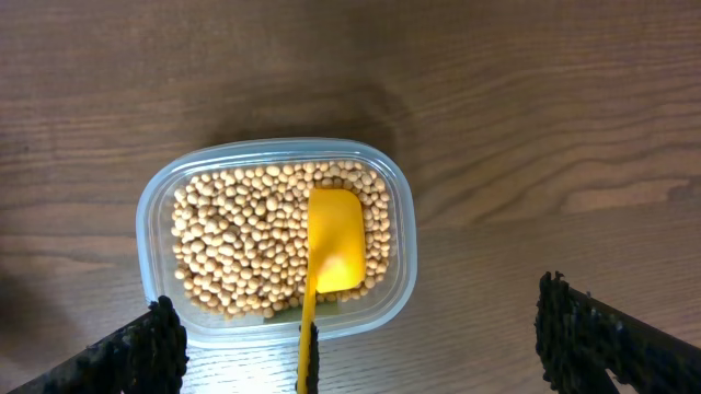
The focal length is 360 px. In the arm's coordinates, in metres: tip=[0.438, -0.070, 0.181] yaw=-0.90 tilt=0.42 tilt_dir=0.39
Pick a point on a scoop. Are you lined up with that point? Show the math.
Scoop: pixel (334, 222)
Where the gripper would land: (323, 250)
Gap right in the image ≈ 0.006 m
Gap up in the image ≈ 0.016 m
Image right, in the arm's axes = (cos(yaw), sin(yaw)) = (cos(-0.90), sin(-0.90)) = (0.622, -0.783)
Image up, in the arm's axes = (-sin(yaw), cos(yaw)) = (0.783, 0.622)
Move = gap right * image right + gap up * image up = 0.006 * (0.622, -0.783) + 0.016 * (0.783, 0.622) = (0.016, 0.005) m
Goal = tip + move = (0.438, -0.070) + (0.016, 0.005) = (0.454, -0.065) m
Distance to move = sqrt(0.016^2 + 0.005^2) = 0.017 m
Lined up (within 0.02 m)? 0.017 < 0.02, so yes
